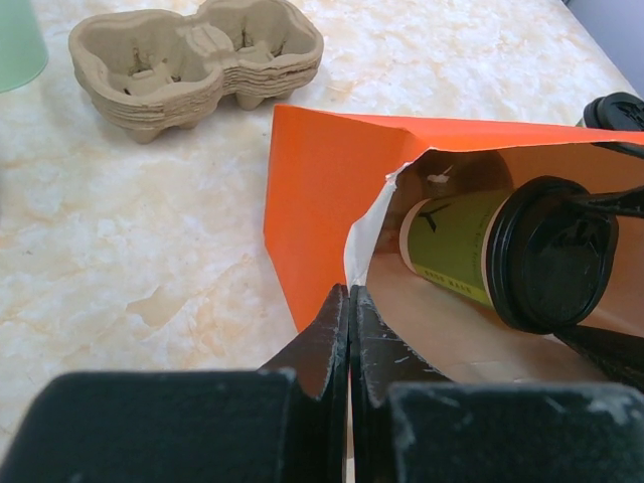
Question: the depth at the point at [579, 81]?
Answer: 65.7 cm

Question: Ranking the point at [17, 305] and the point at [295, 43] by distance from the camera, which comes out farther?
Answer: The point at [295, 43]

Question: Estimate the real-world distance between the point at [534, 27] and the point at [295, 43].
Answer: 49.1 cm

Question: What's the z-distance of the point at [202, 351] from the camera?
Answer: 33.0 cm

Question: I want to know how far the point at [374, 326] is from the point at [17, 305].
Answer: 31.0 cm

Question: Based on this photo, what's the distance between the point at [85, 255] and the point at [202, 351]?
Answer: 11.8 cm

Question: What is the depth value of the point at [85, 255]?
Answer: 34.4 cm

